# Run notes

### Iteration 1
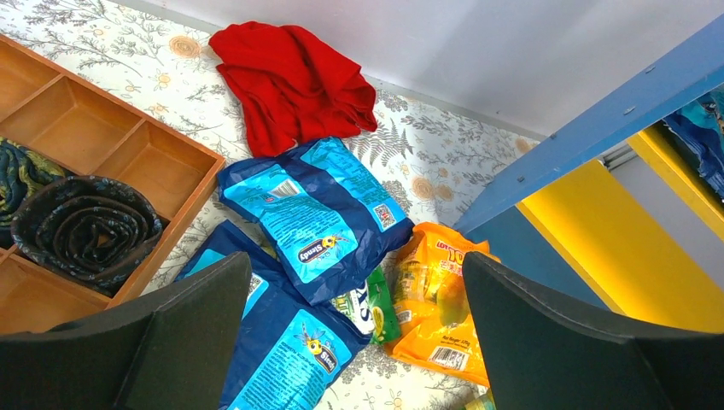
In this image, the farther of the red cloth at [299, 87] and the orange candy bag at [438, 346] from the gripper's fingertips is the red cloth.

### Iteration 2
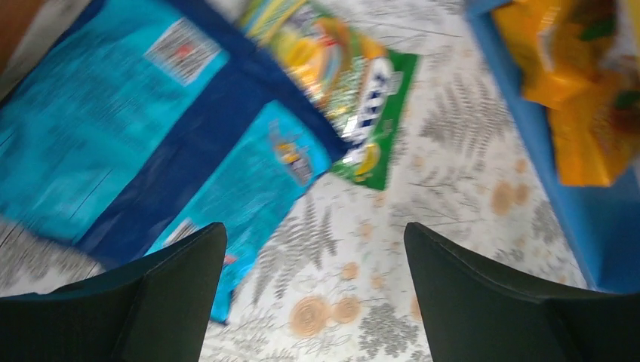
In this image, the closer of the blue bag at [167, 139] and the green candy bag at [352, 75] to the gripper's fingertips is the blue bag.
